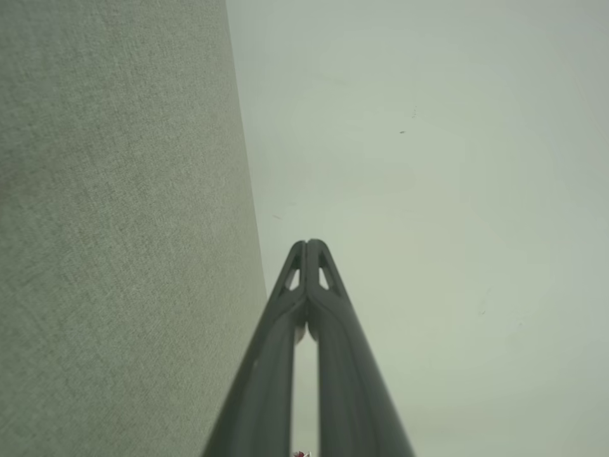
### From where this photo was taken, how far away is pixel (51, 263) in millimeters? Reply in plain English.
Looks like 144 millimetres.

### what's the real distance pixel (155, 416) to pixel (23, 343)
Give it in millimeters. Reply in plain English.
Just about 131 millimetres.

### What distance separates pixel (23, 343) from the camera in millimeters? Reply in plain English.
Depth: 130 millimetres.

